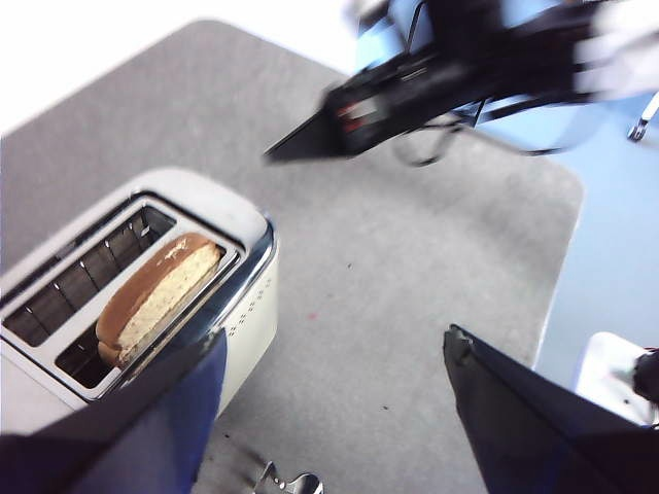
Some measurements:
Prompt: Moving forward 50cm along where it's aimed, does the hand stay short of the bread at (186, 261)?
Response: no

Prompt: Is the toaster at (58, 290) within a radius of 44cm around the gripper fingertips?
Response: yes

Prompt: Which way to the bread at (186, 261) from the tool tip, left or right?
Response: left

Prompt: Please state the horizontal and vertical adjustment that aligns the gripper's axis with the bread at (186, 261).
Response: 10.6cm left, 5.3cm down

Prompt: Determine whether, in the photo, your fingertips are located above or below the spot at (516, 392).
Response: above

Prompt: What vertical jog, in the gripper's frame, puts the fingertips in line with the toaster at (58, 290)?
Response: 9.1cm down

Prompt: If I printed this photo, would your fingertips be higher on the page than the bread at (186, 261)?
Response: no

